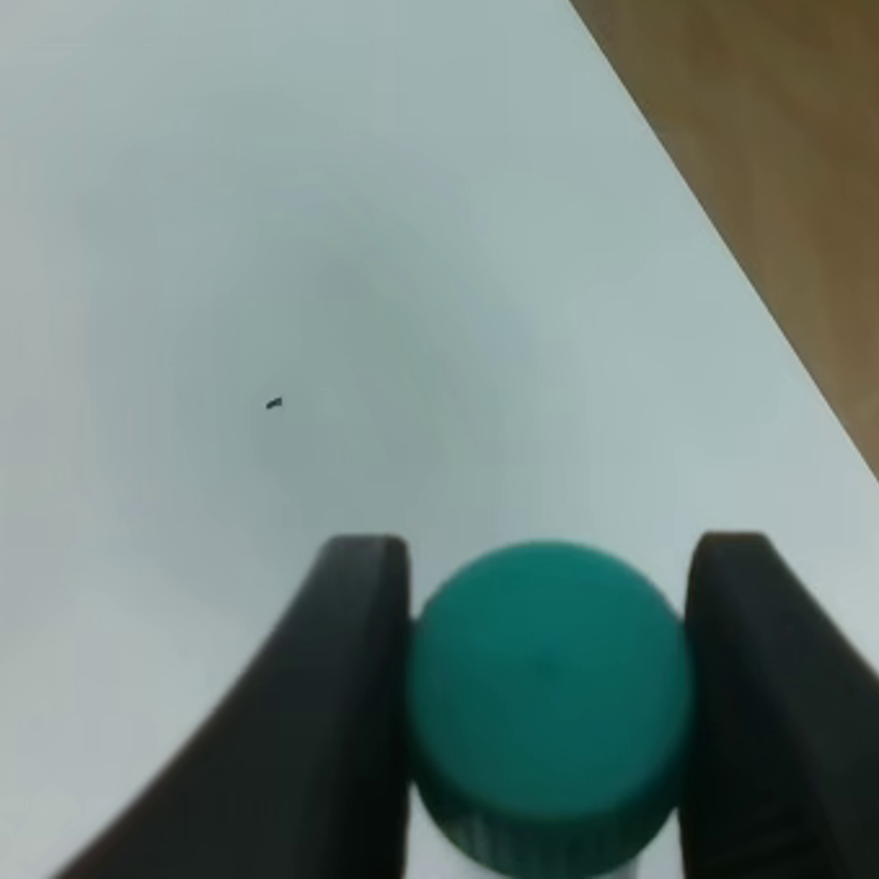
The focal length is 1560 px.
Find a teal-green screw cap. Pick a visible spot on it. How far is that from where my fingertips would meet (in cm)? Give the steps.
Where the fingertips would meet: at (545, 650), depth ≈ 12.4 cm
Teal-green screw cap: at (549, 657), depth ≈ 10.9 cm
Forward = object depth - fingertip depth = 10.9 - 12.4 = -1.5 cm
Right of the fingertips ≈ 0.0 cm
Down from the fingertips ≈ -0.3 cm
Straight-line distance = √(forward² + right² + down²) = √((-1.5)² + 0.0² + (-0.3)²) = 1.5 cm
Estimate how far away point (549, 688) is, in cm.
10.7
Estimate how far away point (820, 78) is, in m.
2.721
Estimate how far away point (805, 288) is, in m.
2.391
